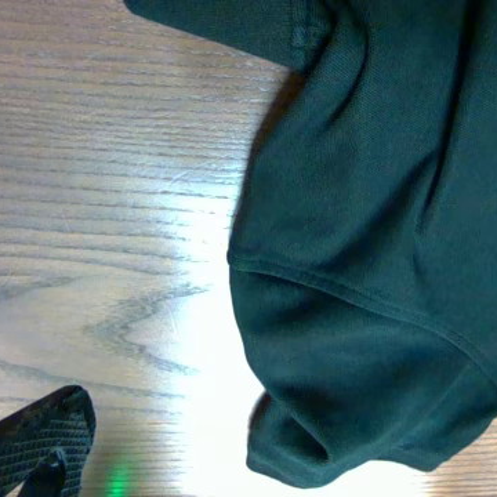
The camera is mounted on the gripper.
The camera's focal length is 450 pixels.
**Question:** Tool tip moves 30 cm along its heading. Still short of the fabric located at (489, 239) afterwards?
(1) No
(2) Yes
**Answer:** (1) No

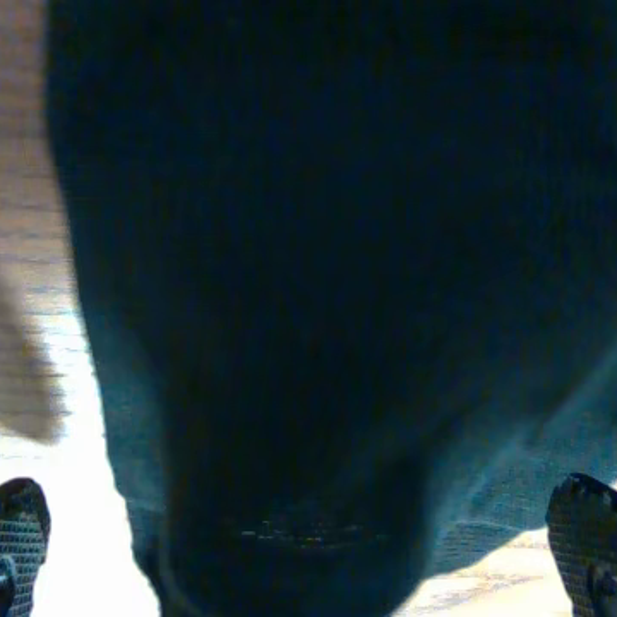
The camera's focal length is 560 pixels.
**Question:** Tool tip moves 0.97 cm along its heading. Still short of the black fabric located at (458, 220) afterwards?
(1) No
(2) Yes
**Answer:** (2) Yes

